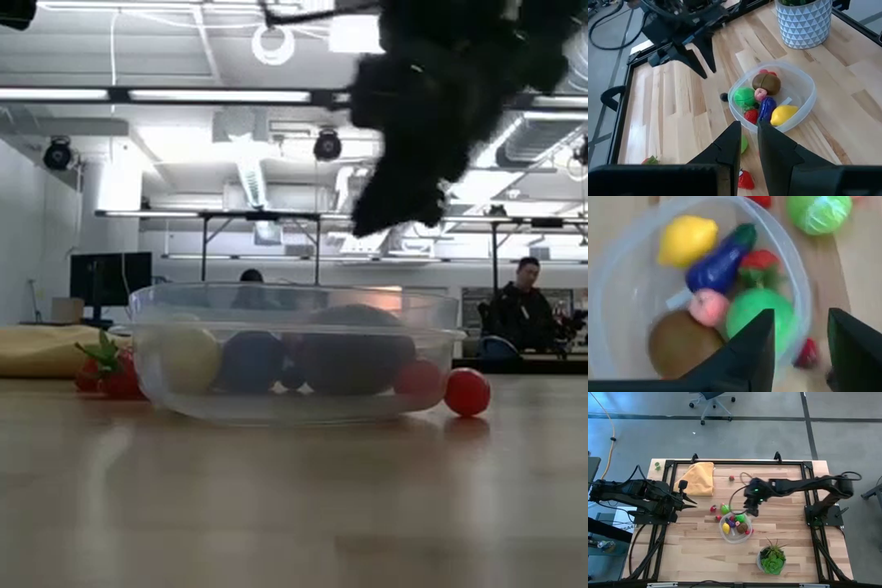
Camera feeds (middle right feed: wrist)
Q1. Does reaching the yellow lemon at (687, 238) mean moving the hand left or right?
A1. Left

Q2. In which lateral direction, left or right, does the purple eggplant at (717, 263) sit relative to the gripper?
A2. Left

Q3. With depth held fixed, what translation aligns the gripper with the green cabbage at (819, 203)?
A3. Right by 0.8 inches and up by 1.1 inches

Q4. remaining end effector advance to the yellow lemon at (687, 238)?
A4. Approx. 5.2 inches

Q5. How far is the purple eggplant at (717, 263) beyond where the jaws currently end, along the gripper axis?
A5. Approx. 4.5 inches

Q6. what's the forward distance to the green cabbage at (819, 203) from the fingertips along the approach axis
A6. Approx. 4.8 inches

